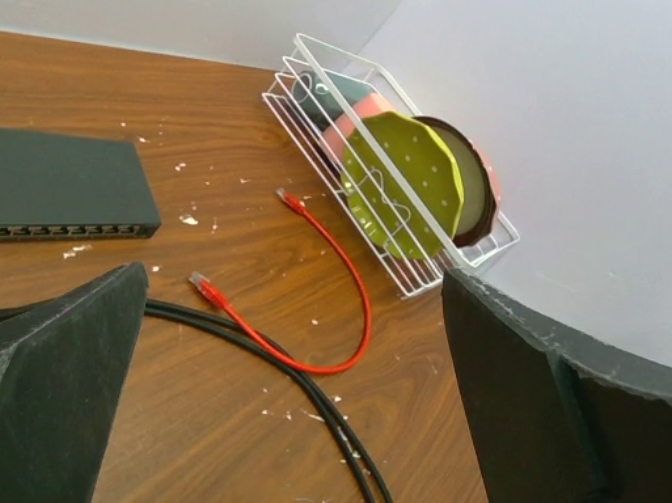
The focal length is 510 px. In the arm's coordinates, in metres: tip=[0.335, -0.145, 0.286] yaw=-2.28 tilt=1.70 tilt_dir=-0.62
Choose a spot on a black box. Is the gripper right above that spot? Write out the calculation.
Black box: pixel (18, 185)
Spot straight below the gripper: below the picture
Gap right in the picture ≈ -0.106 m
Gap up in the picture ≈ 0.219 m
Picture right, in the arm's axes = (cos(yaw), sin(yaw)) = (cos(-2.28), sin(-2.28)) = (-0.651, -0.759)
Picture up, in the arm's axes = (-sin(yaw), cos(yaw)) = (0.759, -0.651)
Move = gap right × picture right + gap up × picture up = -0.106 × (-0.651, -0.759) + 0.219 × (0.759, -0.651) = (0.235, -0.062) m
Target = tip + move = (0.335, -0.145) + (0.235, -0.062) = (0.570, -0.207) m
Length of the move = √(0.235² + (-0.062)²) = 0.243 m
Lined up (within 0.02 m)? 0.243 ≥ 0.02, so no
